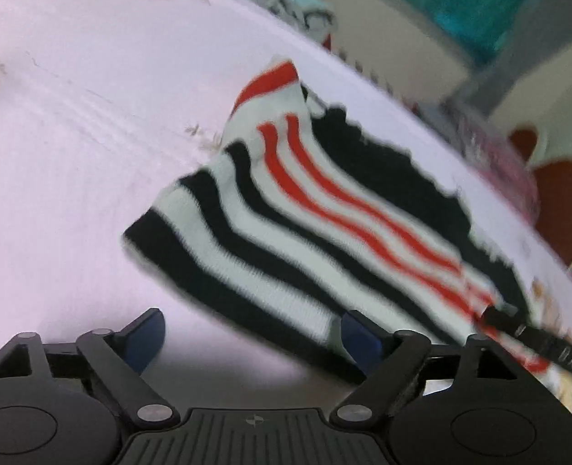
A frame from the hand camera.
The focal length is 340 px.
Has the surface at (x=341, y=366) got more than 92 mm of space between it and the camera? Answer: yep
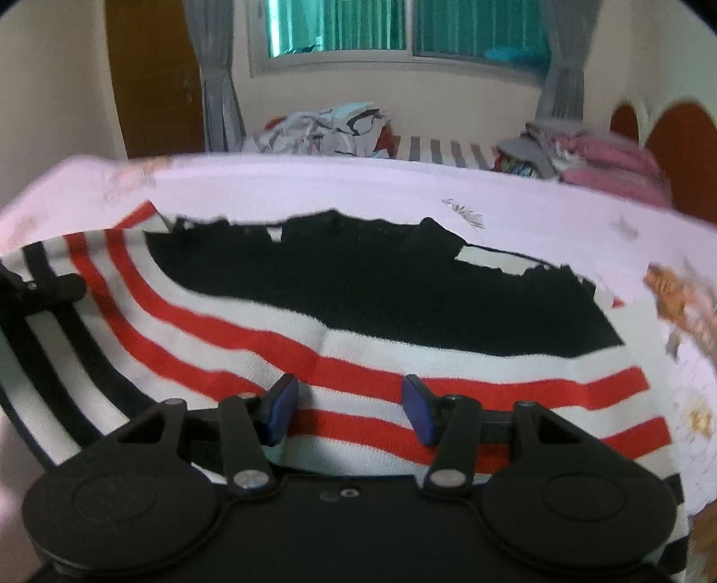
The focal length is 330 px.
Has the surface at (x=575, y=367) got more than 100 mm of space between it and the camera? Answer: yep
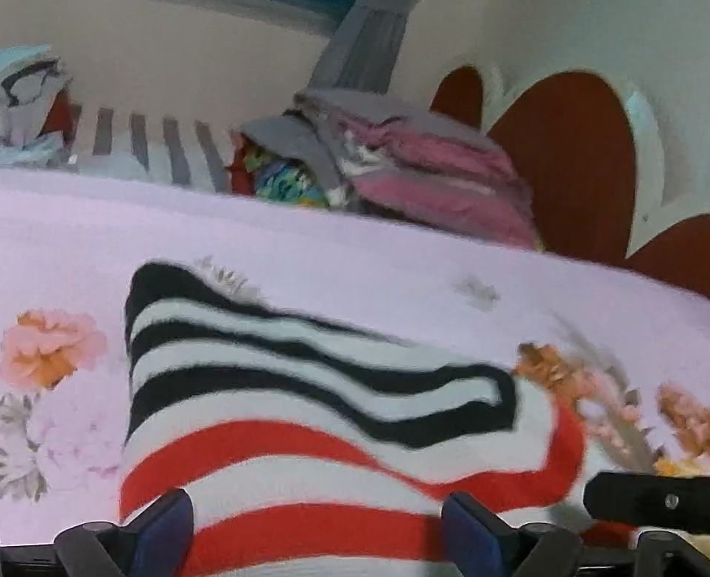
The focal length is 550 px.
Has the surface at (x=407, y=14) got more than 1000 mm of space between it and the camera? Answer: yep
